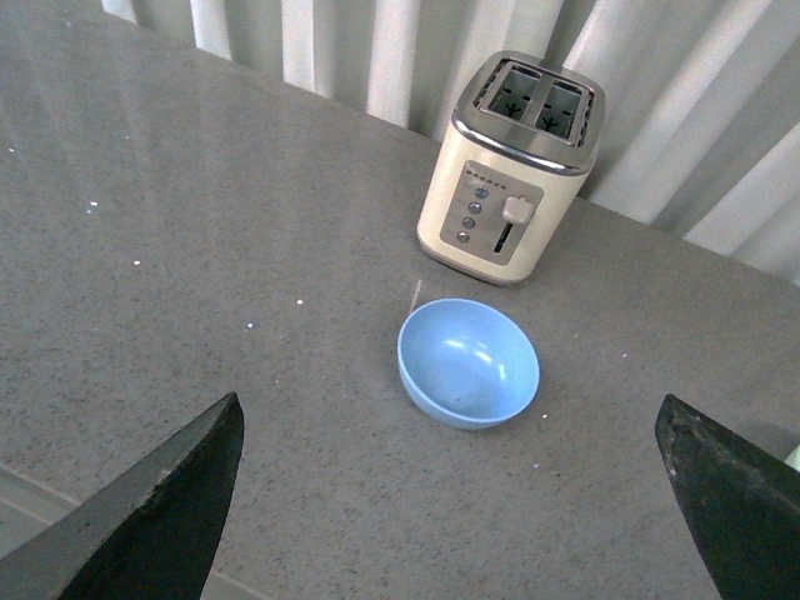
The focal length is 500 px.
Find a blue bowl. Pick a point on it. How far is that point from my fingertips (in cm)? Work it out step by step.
Where the fingertips would meet: pixel (443, 412), depth: about 10.2 cm
Blue bowl: pixel (468, 361), depth: about 51.0 cm
Ahead = object depth - fingertip depth = 51.0 - 10.2 = 40.8 cm
Right of the fingertips: about 6.1 cm
Down from the fingertips: about 3.4 cm
Total distance = sqrt(ahead^2 + right^2 + down^2) = sqrt(40.8^2 + 6.1^2 + 3.4^2) = 41.4 cm
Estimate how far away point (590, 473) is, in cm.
46.5
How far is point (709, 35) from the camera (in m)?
0.583
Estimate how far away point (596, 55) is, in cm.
63.3
